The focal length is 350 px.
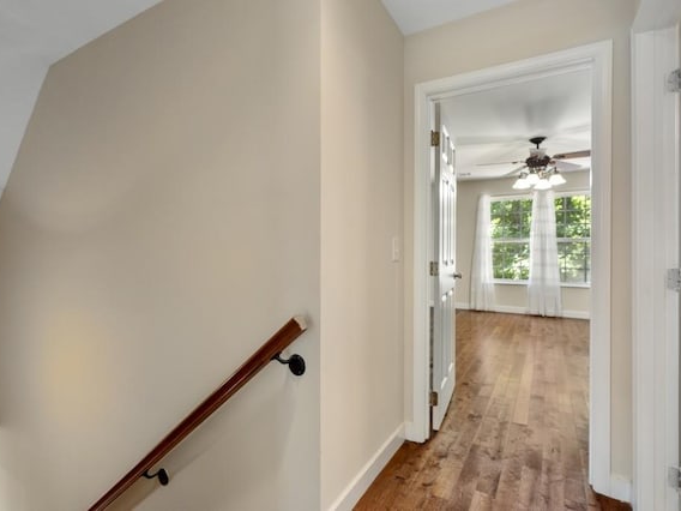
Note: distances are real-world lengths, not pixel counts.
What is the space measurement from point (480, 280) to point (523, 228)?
1242 millimetres

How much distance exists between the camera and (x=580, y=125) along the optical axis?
3646 millimetres

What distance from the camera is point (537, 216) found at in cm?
606

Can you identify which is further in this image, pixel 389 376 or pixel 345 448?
pixel 389 376

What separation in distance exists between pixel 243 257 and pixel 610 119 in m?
1.85

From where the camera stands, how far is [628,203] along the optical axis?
161cm

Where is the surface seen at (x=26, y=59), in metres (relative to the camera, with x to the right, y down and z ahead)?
(-2.07, -1.29, 2.33)

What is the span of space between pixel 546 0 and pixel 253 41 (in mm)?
1523

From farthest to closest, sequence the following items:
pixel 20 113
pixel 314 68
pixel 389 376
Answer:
pixel 20 113 → pixel 389 376 → pixel 314 68

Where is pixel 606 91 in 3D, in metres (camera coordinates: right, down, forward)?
(1.27, -0.78, 1.63)

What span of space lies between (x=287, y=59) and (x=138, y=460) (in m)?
2.26

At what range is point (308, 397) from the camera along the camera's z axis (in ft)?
4.67

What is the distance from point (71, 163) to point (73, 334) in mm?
1146

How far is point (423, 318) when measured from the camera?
214 centimetres

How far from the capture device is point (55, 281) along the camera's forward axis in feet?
8.12

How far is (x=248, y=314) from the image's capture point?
1568 mm

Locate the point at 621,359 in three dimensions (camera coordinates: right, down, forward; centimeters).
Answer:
(134, 49, 163)

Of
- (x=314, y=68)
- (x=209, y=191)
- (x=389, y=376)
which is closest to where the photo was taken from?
(x=314, y=68)

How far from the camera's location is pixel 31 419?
8.93 feet

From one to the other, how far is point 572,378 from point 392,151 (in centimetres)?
285

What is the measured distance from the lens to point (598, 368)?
165 cm

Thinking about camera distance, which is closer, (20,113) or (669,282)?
(669,282)

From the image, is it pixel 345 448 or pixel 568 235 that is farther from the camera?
pixel 568 235
